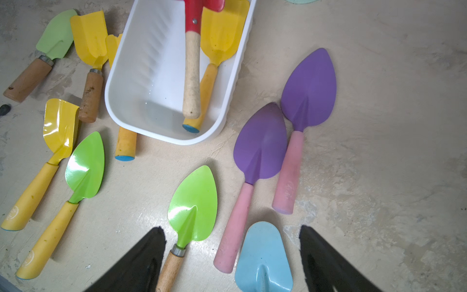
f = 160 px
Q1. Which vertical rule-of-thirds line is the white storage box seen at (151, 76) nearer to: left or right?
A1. Left

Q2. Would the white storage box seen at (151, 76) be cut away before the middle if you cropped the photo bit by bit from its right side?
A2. No

